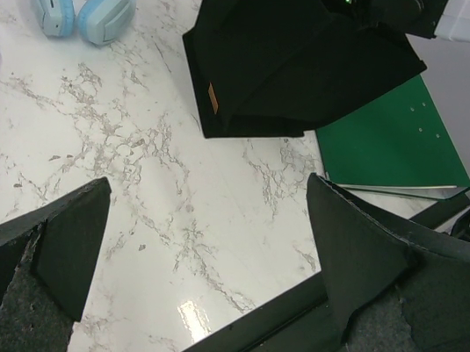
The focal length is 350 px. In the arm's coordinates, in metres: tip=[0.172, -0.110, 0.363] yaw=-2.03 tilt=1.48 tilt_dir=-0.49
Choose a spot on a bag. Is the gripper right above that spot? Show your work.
Bag: pixel (282, 66)
Going straight down, the gripper lands at: (122, 308)
Error right in the picture: about 0.147 m
Error up in the picture: about 0.268 m
Picture right, in the arm's axes = (cos(yaw), sin(yaw)) = (cos(-2.03), sin(-2.03)) = (-0.443, -0.896)
Picture up, in the arm's axes = (-sin(yaw), cos(yaw)) = (0.896, -0.443)
Move = error right * picture right + error up * picture up = 0.147 * (-0.443, -0.896) + 0.268 * (0.896, -0.443) = (0.175, -0.250) m
Target = tip + move = (0.172, -0.110) + (0.175, -0.250) = (0.347, -0.360) m
Distance to move = sqrt(0.175^2 + (-0.250)^2) = 0.305 m
Lined up (within 0.02 m)? 0.305 >= 0.02, so no
